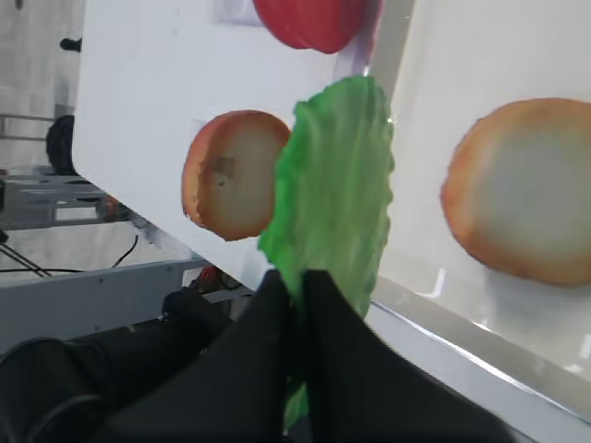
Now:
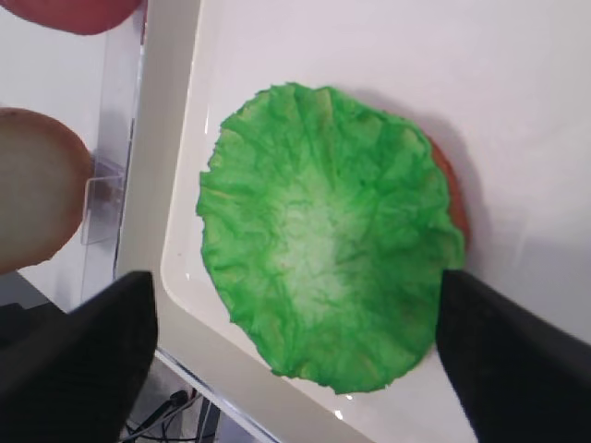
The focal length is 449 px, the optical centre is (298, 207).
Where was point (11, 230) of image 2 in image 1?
[249, 204]
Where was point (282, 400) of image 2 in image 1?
[485, 344]
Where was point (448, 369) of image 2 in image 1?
on the gripper
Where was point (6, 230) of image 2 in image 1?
[247, 203]
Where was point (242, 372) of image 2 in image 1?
[443, 322]
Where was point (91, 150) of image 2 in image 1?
hidden
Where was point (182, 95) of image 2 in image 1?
[392, 98]
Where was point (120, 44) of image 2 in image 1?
[331, 65]
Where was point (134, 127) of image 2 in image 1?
hidden
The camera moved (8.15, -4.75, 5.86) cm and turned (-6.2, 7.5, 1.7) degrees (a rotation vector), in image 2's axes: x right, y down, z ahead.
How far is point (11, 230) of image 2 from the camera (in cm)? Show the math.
In image 1: (249, 204)
Lens distortion: small
Without the rotation = (249, 204) rotated by (6.2, -7.5, -1.7) degrees = (187, 157)
Disparity in x = 187 − 11 = 176 px
Pixels from centre = 187 − 298 = -111 px
Depth = (focal length × move right − pixels from centre × move ahead) ÷ disparity = (449 × 8.15 − (-111) × 5.86) ÷ 176 = (3659.35 − (-650.46)) ÷ 176 = 4309.81 ÷ 176 = 24.5 cm
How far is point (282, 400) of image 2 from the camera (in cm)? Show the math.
In image 1: (485, 344)
Lens distortion: small
Without the rotation = (485, 344) rotated by (6.2, -7.5, -1.7) degrees = (418, 283)
Disparity in x = 418 − 282 = 136 px
Pixels from centre = 418 − 298 = 120 px
Depth = (focal length × move right − pixels from centre × move ahead) ÷ disparity = (449 × 8.15 − 120 × 5.86) ÷ 136 = (3659.35 − 703.2) ÷ 136 = 2956.15 ÷ 136 = 21.7 cm
